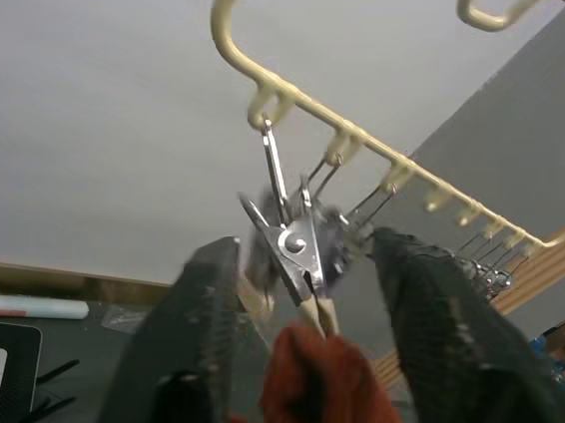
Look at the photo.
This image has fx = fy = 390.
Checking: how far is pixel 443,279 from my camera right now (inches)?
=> It's about 3.0 in away.
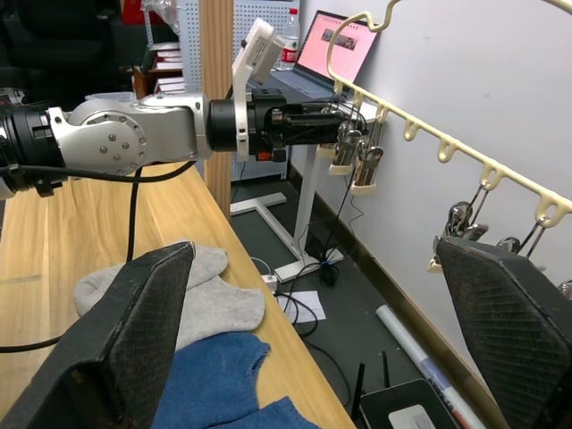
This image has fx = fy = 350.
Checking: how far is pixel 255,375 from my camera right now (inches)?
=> It's about 13.6 in away.
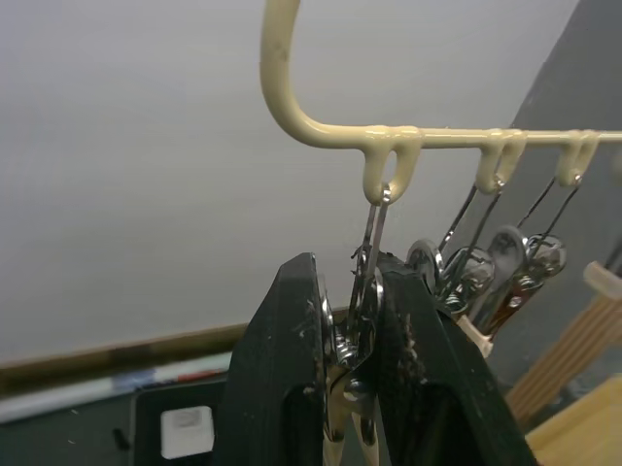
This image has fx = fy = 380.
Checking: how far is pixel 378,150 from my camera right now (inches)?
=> It's about 3.3 in away.
